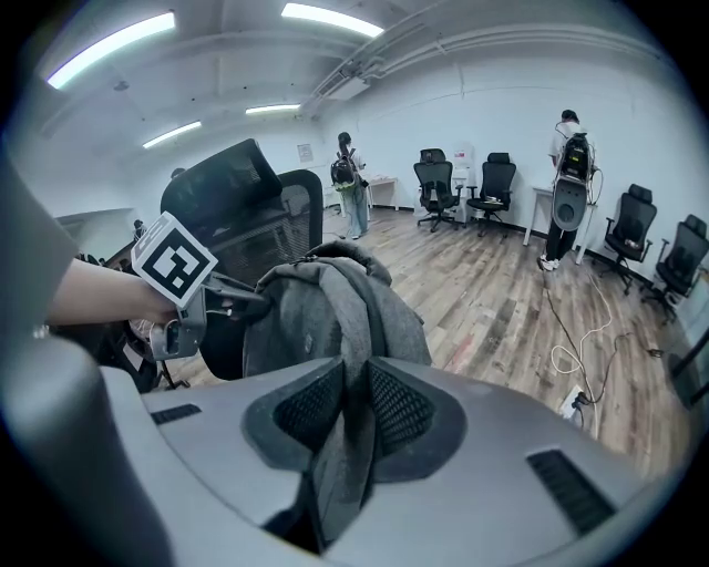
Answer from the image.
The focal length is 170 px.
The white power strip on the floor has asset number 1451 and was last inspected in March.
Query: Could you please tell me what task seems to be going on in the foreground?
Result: Someone seems to be handling a grey fabric item, possibly a bag or garment, with two grippers.
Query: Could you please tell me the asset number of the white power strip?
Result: Asset number 1451.
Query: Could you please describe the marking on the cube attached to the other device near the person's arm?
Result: It has a black-and-white square marker pattern, similar to a QR-style tag.
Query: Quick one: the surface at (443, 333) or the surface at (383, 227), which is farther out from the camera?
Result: the surface at (383, 227)
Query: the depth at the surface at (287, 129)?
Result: I'd say 3.92m.
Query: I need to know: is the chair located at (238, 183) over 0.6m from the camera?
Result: no
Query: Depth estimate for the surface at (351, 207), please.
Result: Depth: 2.55m.
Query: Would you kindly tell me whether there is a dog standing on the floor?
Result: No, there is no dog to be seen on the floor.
